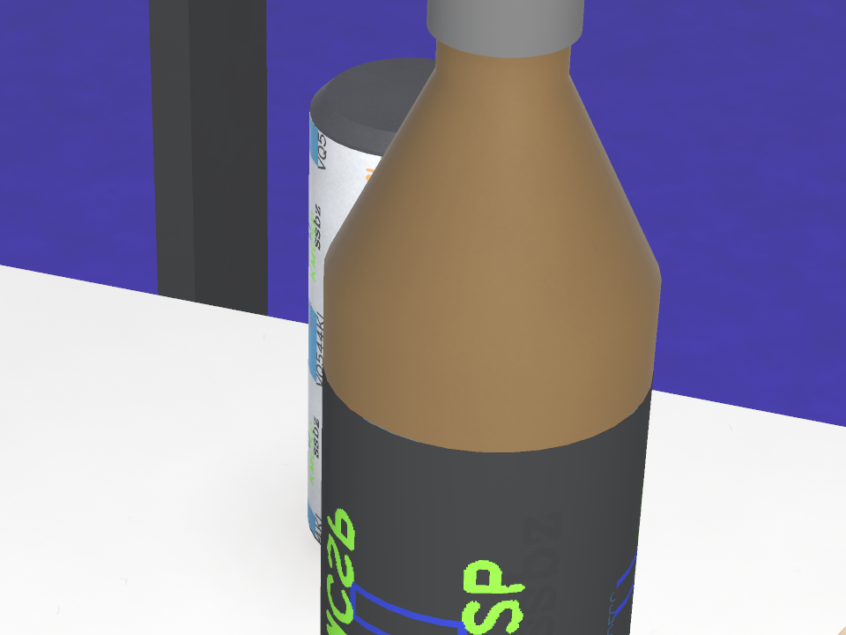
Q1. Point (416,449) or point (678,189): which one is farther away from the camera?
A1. point (678,189)

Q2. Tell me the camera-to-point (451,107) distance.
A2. About 455 millimeters.

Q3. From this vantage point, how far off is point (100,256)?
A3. Depth: 2392 millimeters.

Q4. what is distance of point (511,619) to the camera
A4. 488 millimeters, roughly.

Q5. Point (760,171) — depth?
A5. That's 2597 millimeters.

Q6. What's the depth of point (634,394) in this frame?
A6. Looks like 478 millimeters.

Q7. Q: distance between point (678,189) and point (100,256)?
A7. Around 625 millimeters, point to point.

